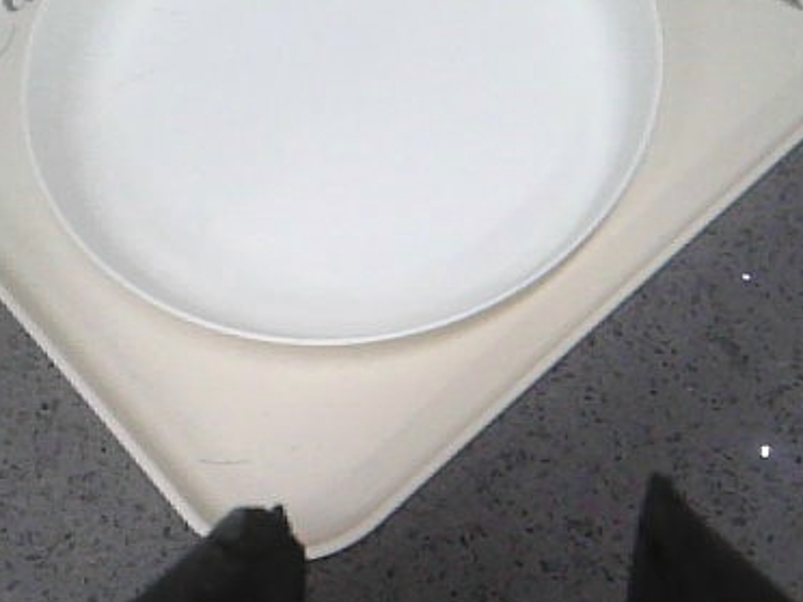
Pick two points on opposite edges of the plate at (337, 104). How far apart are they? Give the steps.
Physical size ≈ 18.0 cm
Edges: (24, 107), (655, 107)
Apparent size = 655 - 24 = 631 px
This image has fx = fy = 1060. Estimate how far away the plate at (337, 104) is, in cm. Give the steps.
Depth = focal length · physical size / apparent size = 1060 · 18.0 / 631 = 30.2 cm
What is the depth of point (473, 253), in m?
0.300
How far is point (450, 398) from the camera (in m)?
0.285
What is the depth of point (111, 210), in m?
0.307
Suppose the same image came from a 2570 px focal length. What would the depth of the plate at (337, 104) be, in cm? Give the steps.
Depth = focal length · physical size / apparent size = 2570 · 18.0 / 631 = 73.3 cm
